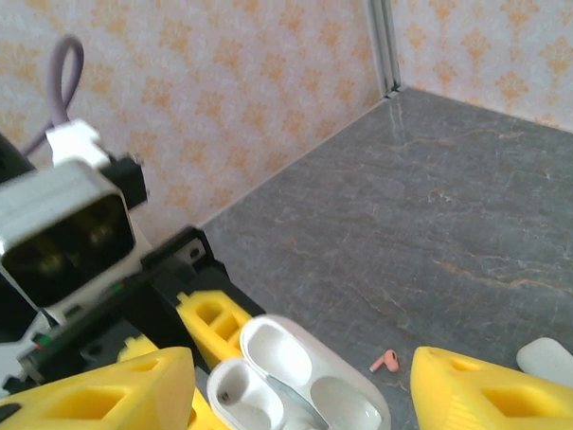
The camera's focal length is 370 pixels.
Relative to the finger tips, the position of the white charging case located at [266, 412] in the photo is lower.
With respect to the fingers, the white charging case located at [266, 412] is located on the left.
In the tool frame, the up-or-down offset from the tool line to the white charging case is 4cm down.
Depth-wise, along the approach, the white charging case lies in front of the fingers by 2cm.
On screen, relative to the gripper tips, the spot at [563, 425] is lower.
